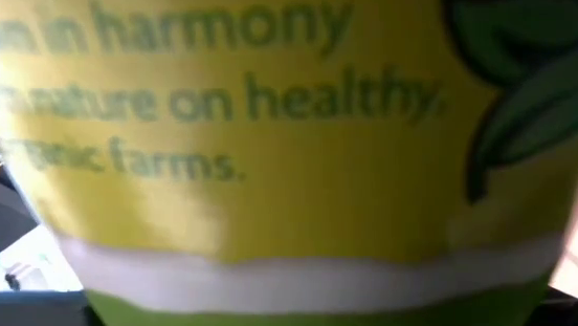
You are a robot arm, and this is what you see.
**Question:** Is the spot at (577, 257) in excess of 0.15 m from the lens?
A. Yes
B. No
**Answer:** A. Yes

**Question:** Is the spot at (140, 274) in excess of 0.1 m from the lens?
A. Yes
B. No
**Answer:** B. No

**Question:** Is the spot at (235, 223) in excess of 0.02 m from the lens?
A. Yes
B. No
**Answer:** A. Yes

